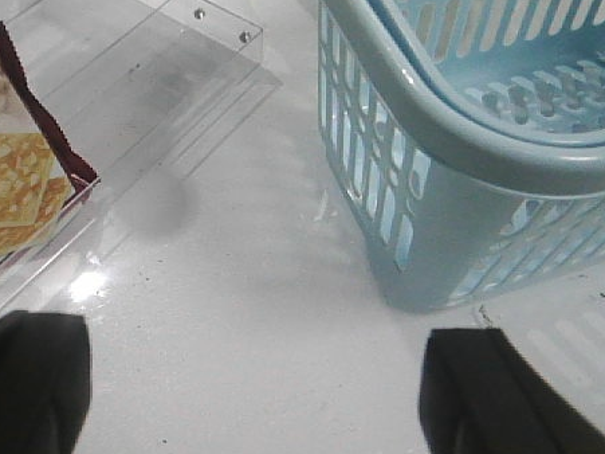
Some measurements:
Camera distance of the spot at pixel (550, 140), in centimetres? No need to be exact. The spot at pixel (550, 140) sits 23 cm from the camera.
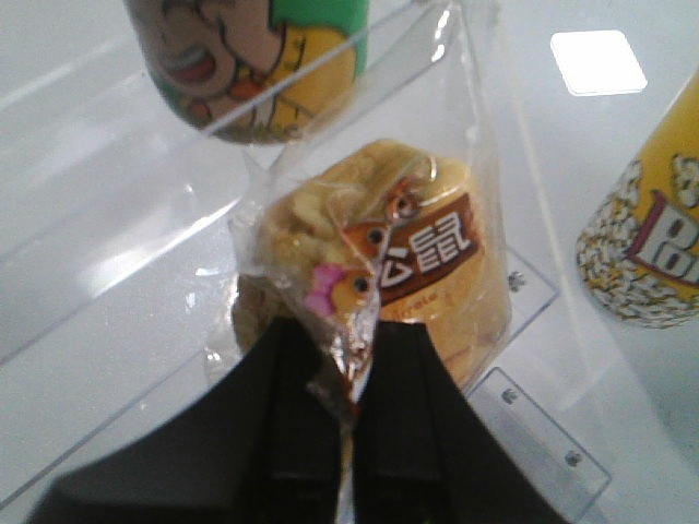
Camera distance of the spot at pixel (303, 405), in centimetres? No need to be exact. The spot at pixel (303, 405) sits 9 cm from the camera.
